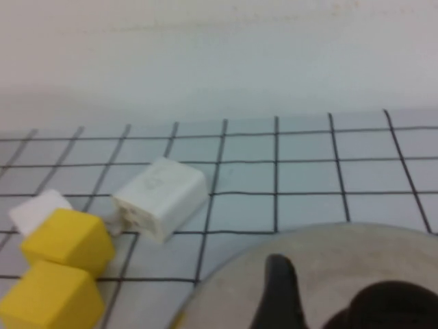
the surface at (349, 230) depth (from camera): 27.0 cm.
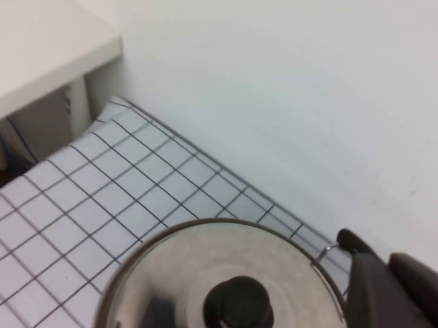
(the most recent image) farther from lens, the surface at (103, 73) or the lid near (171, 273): The surface at (103, 73).
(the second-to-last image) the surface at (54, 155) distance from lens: 40.8 cm.
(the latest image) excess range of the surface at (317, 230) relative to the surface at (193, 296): 26.6 cm.
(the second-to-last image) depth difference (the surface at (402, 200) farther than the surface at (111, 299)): 4.7 cm.
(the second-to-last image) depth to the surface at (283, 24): 36.6 cm.
